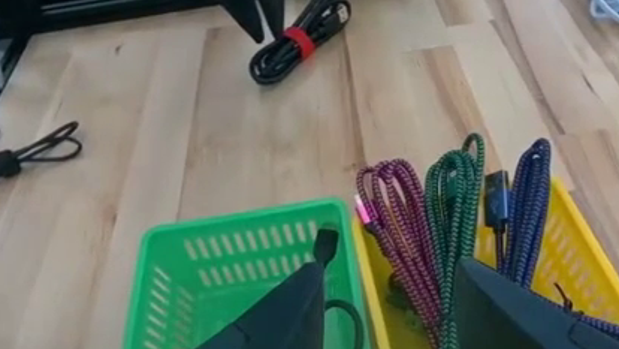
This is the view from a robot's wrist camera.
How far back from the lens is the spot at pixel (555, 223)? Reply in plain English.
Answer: Measured from the camera, the spot at pixel (555, 223) is 24.4 cm away.
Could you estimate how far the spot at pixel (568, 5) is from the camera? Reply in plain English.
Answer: The spot at pixel (568, 5) appears at a camera distance of 43.7 cm.
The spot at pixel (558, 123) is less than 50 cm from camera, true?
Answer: yes
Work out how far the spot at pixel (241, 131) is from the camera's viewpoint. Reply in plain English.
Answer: The distance from the camera to the spot at pixel (241, 131) is 39.8 cm.
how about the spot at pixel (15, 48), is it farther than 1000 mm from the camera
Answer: no
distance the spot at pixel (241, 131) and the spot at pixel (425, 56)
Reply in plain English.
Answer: From the spot at pixel (241, 131) to the spot at pixel (425, 56) it is 17.2 cm.
